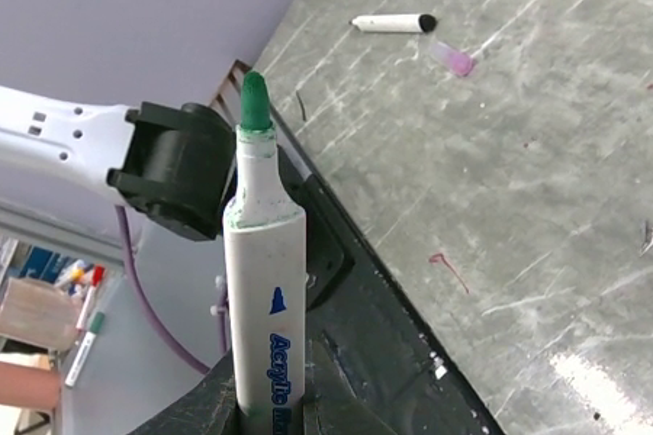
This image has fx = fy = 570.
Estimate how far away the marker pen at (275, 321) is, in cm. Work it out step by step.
Real size ≈ 1.2 cm
Edges: (231, 321), (304, 321)
Size in the image = 304 − 231 = 73 px
Distance from the camera = focal length × real size / size in the image = 570 × 1.2 / 73 = 9.4 cm
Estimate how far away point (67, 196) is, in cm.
71.5
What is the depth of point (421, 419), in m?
0.33
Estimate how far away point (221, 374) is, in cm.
11.6
